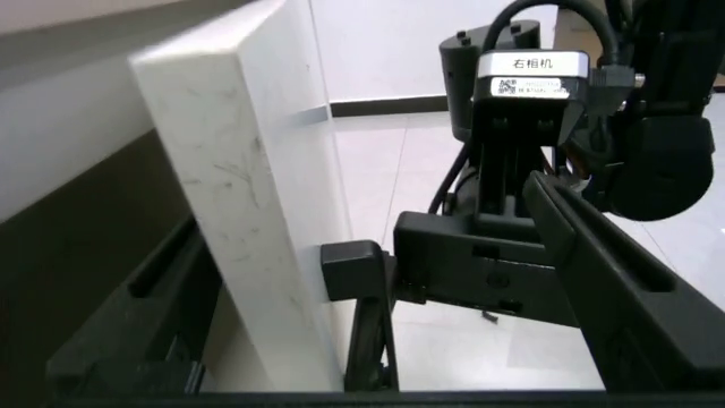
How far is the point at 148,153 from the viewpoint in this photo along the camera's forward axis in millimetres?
216

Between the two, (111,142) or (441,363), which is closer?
(111,142)

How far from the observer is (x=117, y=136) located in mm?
192

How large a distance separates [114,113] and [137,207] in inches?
2.01

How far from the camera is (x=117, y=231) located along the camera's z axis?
194 millimetres

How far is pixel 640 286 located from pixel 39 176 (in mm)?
215

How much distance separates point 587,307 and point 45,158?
0.689ft

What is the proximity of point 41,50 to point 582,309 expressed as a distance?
8.54 inches

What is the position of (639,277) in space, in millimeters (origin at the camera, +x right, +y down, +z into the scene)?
(69, 16, 90)

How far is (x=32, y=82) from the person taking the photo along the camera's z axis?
0.148 metres

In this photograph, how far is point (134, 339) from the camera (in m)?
0.074

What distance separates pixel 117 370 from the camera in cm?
6.8

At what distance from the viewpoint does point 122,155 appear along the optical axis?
0.646 feet

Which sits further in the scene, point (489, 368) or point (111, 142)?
point (489, 368)

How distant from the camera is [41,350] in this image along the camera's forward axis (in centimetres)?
15.6

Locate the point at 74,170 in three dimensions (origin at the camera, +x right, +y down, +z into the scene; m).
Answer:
(-0.132, -0.018, 0.170)

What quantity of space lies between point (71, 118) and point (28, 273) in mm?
70

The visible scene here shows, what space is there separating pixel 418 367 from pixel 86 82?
27.85 inches

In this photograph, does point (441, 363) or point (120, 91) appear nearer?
point (120, 91)

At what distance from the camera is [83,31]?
168mm

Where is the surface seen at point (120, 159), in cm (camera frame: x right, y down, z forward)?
(-12.7, -2.7, 19.5)

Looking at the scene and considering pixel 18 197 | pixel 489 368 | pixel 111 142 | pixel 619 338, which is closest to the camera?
pixel 619 338

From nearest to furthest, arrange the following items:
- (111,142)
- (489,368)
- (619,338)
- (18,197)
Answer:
(619,338) → (18,197) → (111,142) → (489,368)
